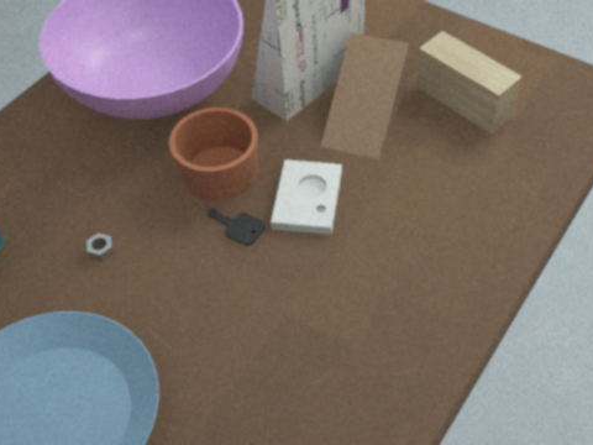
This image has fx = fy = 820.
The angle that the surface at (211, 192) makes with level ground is 84°.
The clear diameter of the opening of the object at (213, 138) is 7 cm.
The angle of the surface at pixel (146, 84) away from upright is 90°.
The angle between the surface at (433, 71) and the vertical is 0°.
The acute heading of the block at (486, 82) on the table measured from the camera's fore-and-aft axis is 40°.
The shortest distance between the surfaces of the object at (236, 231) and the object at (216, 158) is 1 cm.
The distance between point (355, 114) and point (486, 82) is 12 cm.
